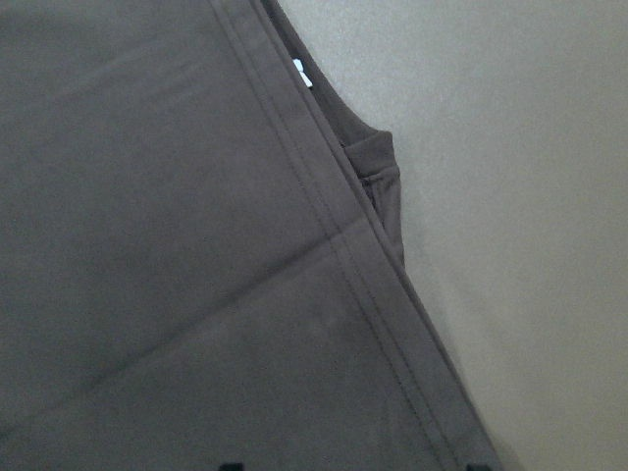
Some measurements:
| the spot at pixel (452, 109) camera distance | 0.226 m |
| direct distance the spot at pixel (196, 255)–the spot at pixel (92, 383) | 0.076 m |
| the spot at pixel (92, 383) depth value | 0.213 m |
